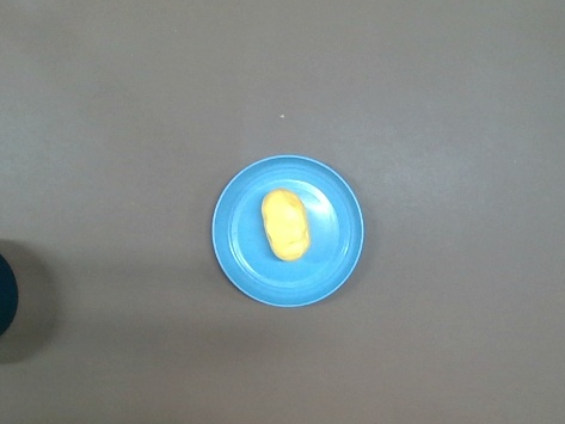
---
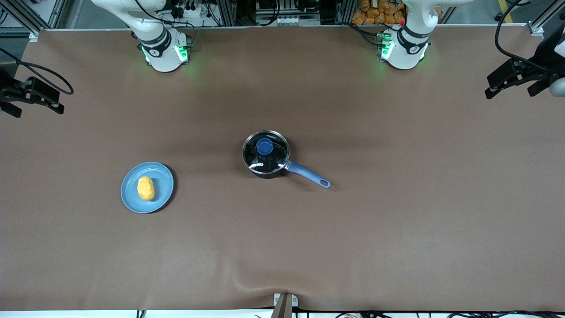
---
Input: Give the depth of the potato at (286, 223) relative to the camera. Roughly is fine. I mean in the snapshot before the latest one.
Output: 22 inches.
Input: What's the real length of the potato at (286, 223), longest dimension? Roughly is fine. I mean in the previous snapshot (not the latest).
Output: 4 inches end to end.
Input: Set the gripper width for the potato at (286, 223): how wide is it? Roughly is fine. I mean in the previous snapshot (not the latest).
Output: Probably around 2 inches.
